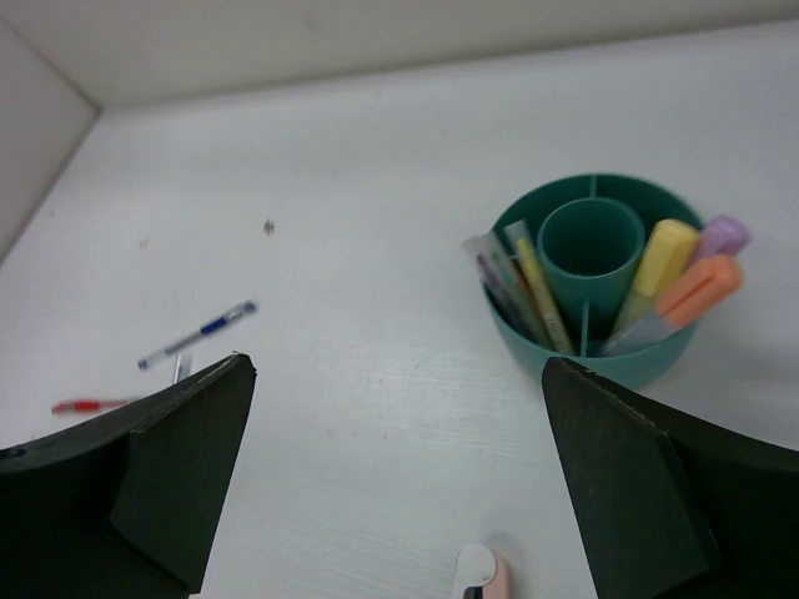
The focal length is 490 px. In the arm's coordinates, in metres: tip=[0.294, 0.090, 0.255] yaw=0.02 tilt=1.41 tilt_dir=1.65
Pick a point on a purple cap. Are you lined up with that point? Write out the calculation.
Purple cap: pixel (725, 236)
Going straight down, the gripper lands at: (510, 499)
Gap right in the picture ≈ 0.145 m
Gap up in the picture ≈ 0.108 m
Picture right, in the arm's axes = (cos(yaw), sin(yaw)) = (cos(0.02), sin(0.02)) = (1.000, 0.020)
Picture up, in the arm's axes = (-sin(yaw), cos(yaw)) = (-0.020, 1.000)
Move = gap right · picture right + gap up · picture up = 0.145 · (1.000, 0.020) + 0.108 · (-0.020, 1.000) = (0.143, 0.111) m
Target = tip + move = (0.294, 0.090) + (0.143, 0.111) = (0.437, 0.201) m
Length of the move = √(0.143² + 0.111²) = 0.181 m
Lined up (within 0.02 m)? 0.181 ≥ 0.02, so no
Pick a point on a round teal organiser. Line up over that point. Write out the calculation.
Round teal organiser: pixel (589, 221)
Going straight down, the gripper lands at: (510, 499)
Gap right in the picture ≈ 0.083 m
Gap up in the picture ≈ 0.157 m
Picture right, in the arm's axes = (cos(yaw), sin(yaw)) = (cos(0.02), sin(0.02)) = (1.000, 0.020)
Picture up, in the arm's axes = (-sin(yaw), cos(yaw)) = (-0.020, 1.000)
Move = gap right · picture right + gap up · picture up = 0.083 · (1.000, 0.020) + 0.157 · (-0.020, 1.000) = (0.080, 0.159) m
Target = tip + move = (0.294, 0.090) + (0.080, 0.159) = (0.374, 0.249) m
Length of the move = √(0.080² + 0.159²) = 0.178 m
Already lined up (within 0.02 m)? 0.178 ≥ 0.02, so no
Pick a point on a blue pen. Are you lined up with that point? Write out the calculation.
Blue pen: pixel (245, 308)
Going straight down, the gripper lands at: (510, 499)
Gap right in the picture ≈ -0.262 m
Gap up in the picture ≈ 0.205 m
Picture right, in the arm's axes = (cos(yaw), sin(yaw)) = (cos(0.02), sin(0.02)) = (1.000, 0.020)
Picture up, in the arm's axes = (-sin(yaw), cos(yaw)) = (-0.020, 1.000)
Move = gap right · picture right + gap up · picture up = -0.262 · (1.000, 0.020) + 0.205 · (-0.020, 1.000) = (-0.266, 0.200) m
Target = tip + move = (0.294, 0.090) + (-0.266, 0.200) = (0.028, 0.290) m
Length of the move = √((-0.266)² + 0.200²) = 0.333 m
Lined up (within 0.02 m)? 0.333 ≥ 0.02, so no
